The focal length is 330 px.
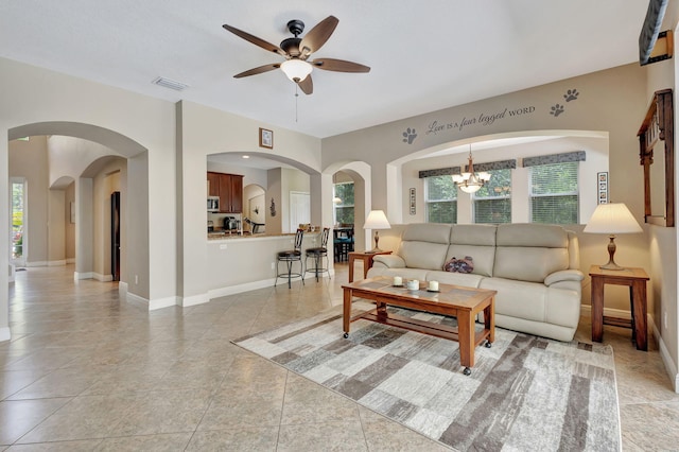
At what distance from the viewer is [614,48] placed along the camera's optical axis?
3.30 meters

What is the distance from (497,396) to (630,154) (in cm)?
322

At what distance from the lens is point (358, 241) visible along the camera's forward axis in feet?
29.6

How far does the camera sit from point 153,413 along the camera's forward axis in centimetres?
205

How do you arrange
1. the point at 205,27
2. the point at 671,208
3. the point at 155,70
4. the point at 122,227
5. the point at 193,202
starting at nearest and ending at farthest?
the point at 671,208 → the point at 205,27 → the point at 155,70 → the point at 193,202 → the point at 122,227

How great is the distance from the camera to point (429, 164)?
8.73 m

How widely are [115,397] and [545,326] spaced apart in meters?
3.67

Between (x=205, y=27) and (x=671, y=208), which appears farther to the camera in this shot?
(x=205, y=27)

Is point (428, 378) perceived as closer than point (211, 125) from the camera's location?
Yes

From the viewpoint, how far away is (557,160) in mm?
6805

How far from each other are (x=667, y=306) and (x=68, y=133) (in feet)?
21.4

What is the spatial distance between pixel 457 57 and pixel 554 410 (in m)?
3.24

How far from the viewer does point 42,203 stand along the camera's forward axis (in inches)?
355

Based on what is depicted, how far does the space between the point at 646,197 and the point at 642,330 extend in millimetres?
1353

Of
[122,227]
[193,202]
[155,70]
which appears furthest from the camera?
[122,227]

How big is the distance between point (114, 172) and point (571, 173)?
9.22m

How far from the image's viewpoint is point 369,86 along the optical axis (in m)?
4.18

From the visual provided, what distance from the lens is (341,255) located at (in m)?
9.60

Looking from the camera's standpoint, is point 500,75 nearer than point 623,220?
No

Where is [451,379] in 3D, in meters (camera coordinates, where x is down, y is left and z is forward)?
(1.14, -0.83, 2.43)

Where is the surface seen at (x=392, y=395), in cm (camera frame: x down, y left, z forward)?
(115, -36, 222)

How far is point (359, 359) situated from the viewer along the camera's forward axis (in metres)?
2.78

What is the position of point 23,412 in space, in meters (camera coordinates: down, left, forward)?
(1.19, 2.01, 2.08)
